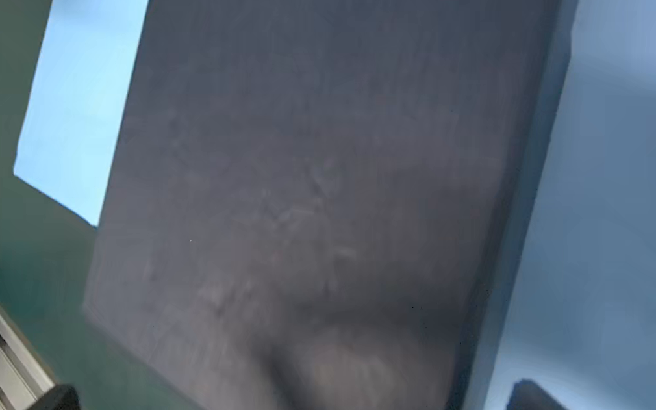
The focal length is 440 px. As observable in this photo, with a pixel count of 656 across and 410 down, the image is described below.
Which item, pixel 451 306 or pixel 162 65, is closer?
pixel 451 306

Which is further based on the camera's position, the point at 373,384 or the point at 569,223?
the point at 569,223

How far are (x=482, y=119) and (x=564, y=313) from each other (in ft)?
0.281

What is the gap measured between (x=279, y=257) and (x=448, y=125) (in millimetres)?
56

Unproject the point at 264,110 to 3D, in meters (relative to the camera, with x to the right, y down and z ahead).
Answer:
(-0.019, -0.027, 0.129)

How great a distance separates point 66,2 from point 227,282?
29.2 cm

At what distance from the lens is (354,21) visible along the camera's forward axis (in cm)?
11.7

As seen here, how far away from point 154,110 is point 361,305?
0.314ft

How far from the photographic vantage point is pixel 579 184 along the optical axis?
6.12 inches

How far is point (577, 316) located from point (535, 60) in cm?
9.2

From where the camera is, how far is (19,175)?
0.321m

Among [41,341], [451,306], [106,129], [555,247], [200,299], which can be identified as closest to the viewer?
[451,306]

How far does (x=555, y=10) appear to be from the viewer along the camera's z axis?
9.7cm

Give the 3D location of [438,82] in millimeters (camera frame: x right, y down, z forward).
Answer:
(27, -29, 108)

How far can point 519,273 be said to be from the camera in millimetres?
164

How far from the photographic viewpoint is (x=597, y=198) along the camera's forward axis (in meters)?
0.153

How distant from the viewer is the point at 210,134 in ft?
0.453

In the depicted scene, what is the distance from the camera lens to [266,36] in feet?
0.425

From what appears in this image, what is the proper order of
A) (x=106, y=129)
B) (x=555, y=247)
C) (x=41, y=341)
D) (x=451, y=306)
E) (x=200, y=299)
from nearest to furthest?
(x=451, y=306), (x=200, y=299), (x=555, y=247), (x=106, y=129), (x=41, y=341)

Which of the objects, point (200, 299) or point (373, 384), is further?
point (200, 299)

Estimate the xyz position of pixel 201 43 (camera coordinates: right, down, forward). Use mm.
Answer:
(-43, -52, 141)

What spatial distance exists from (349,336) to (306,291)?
0.61 inches

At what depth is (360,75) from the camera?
0.381ft
